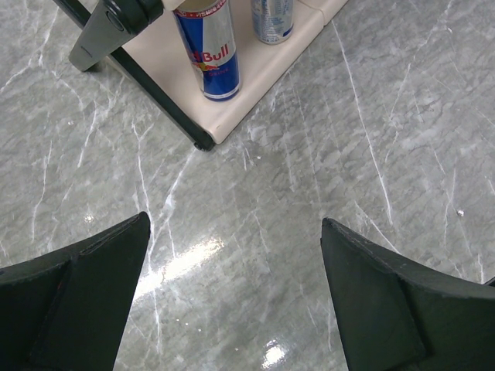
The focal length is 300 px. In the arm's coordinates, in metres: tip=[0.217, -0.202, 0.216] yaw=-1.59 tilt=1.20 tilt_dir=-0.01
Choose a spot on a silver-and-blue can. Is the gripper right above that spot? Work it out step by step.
Silver-and-blue can: pixel (203, 19)
Going straight down, the gripper lands at: (244, 259)
Offset right in the picture ≈ -0.035 m
Offset up in the picture ≈ 0.185 m
Picture right, in the arm's axes = (cos(yaw), sin(yaw)) = (cos(-1.59), sin(-1.59)) = (-0.019, -1.000)
Picture up, in the arm's axes = (-sin(yaw), cos(yaw)) = (1.000, -0.019)
Move = offset right × picture right + offset up × picture up = -0.035 × (-0.019, -1.000) + 0.185 × (1.000, -0.019) = (0.186, 0.031) m
Goal = tip + move = (0.217, -0.202) + (0.186, 0.031) = (0.403, -0.171) m
Distance to move = √(0.186² + 0.031²) = 0.189 m
Lined up (within 0.02 m)? 0.189 ≥ 0.02, so no
